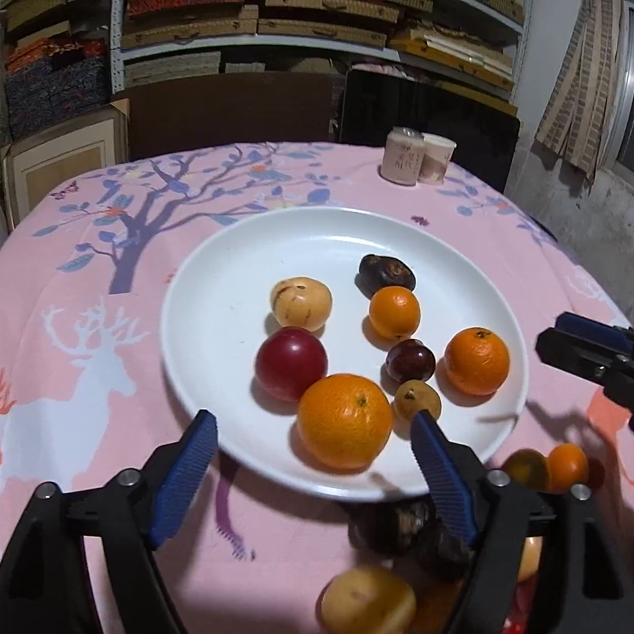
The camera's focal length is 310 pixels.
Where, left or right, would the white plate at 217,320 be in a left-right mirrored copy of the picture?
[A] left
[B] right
B
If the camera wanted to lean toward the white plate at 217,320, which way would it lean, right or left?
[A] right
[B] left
B
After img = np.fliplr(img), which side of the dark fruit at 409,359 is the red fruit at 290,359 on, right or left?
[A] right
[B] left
A
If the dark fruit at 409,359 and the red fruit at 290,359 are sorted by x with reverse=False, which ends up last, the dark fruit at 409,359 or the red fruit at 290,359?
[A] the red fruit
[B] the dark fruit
B
